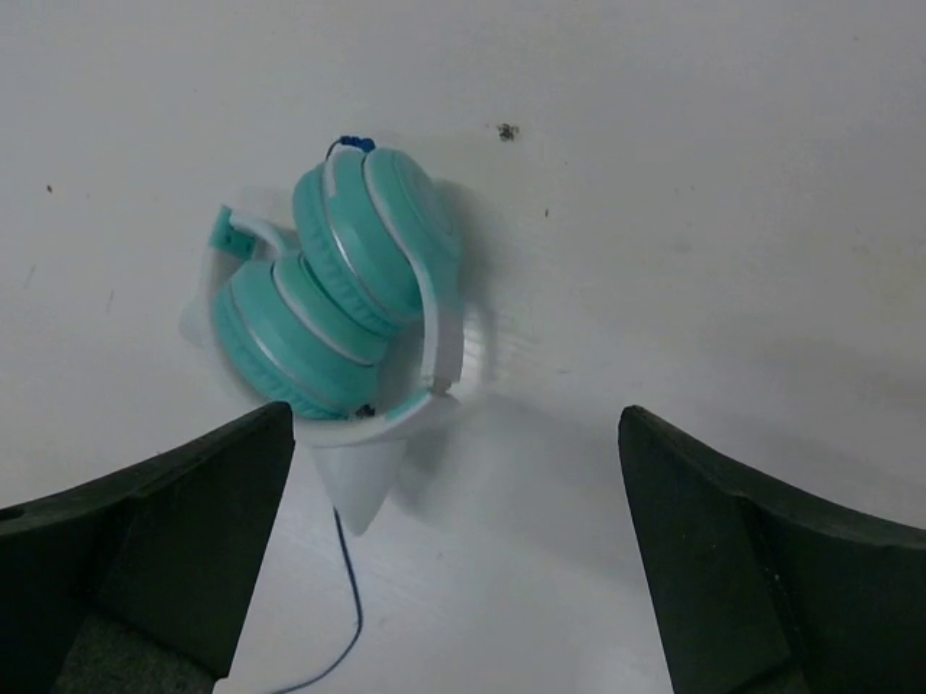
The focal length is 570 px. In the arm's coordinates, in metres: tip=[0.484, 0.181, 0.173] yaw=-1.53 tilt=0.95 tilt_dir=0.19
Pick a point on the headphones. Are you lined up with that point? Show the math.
Headphones: pixel (307, 310)
Going straight down, the gripper lands at: (526, 398)
Offset right in the picture ≈ -0.085 m
Offset up in the picture ≈ 0.038 m
Picture right, in the arm's axes = (cos(yaw), sin(yaw)) = (cos(-1.53), sin(-1.53)) = (0.041, -0.999)
Picture up, in the arm's axes = (-sin(yaw), cos(yaw)) = (0.999, 0.041)
Move = offset right * picture right + offset up * picture up = -0.085 * (0.041, -0.999) + 0.038 * (0.999, 0.041) = (0.034, 0.086) m
Goal = tip + move = (0.484, 0.181) + (0.034, 0.086) = (0.518, 0.267) m
Distance to move = sqrt(0.034^2 + 0.086^2) = 0.092 m
Lined up (within 0.02 m)? 0.092 >= 0.02, so no
